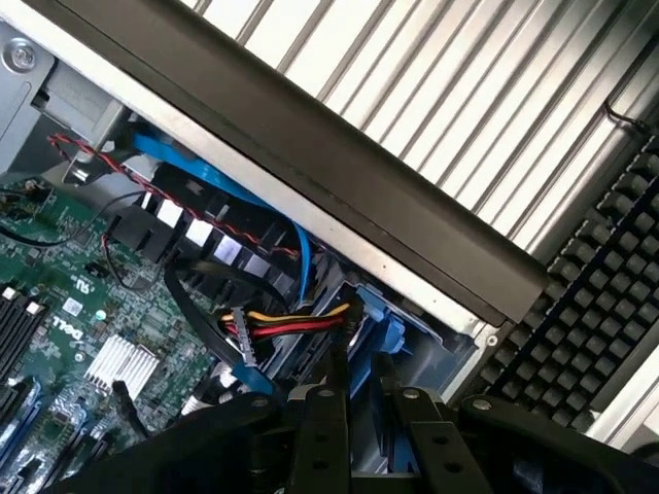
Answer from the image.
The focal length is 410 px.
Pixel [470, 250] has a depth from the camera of 18 cm.
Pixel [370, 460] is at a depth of 22 cm.
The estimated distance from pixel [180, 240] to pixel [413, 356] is 16 cm.
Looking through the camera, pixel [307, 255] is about 23 cm away.
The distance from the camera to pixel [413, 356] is 24 cm.
